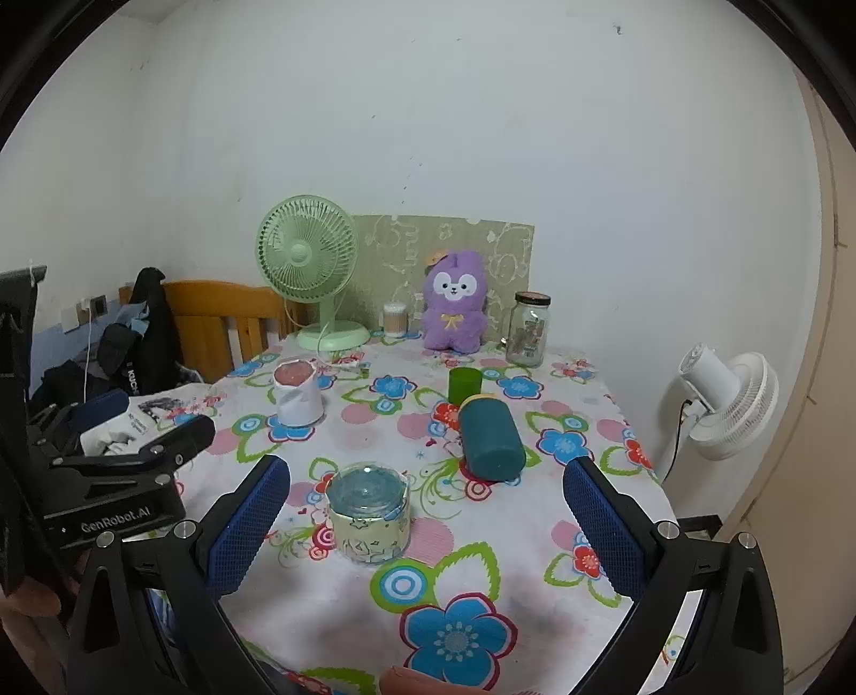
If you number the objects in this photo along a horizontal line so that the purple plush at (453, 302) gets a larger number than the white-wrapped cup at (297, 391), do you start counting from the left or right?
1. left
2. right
1.
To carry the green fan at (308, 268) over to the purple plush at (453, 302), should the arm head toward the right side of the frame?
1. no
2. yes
2.
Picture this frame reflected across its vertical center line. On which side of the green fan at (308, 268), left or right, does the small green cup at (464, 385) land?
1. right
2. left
2.
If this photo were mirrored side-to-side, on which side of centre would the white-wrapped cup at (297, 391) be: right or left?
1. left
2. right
2.
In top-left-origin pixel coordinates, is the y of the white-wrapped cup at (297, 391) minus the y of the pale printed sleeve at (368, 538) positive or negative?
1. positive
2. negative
2.
